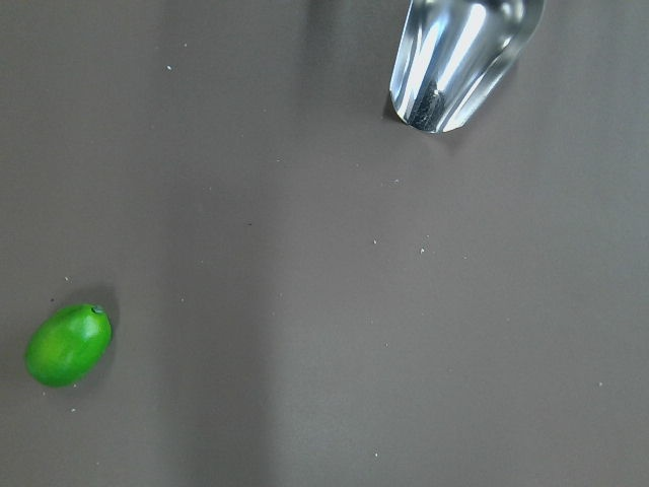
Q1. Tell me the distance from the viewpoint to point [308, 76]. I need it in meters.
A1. Around 0.394m.

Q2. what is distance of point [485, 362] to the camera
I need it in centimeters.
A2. Around 40.1cm.

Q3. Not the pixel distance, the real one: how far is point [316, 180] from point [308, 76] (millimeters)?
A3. Around 87mm.

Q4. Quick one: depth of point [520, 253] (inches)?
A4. Around 15.7in.

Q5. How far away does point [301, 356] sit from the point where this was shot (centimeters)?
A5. Around 39.9cm.

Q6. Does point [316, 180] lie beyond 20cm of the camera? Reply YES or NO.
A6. YES.

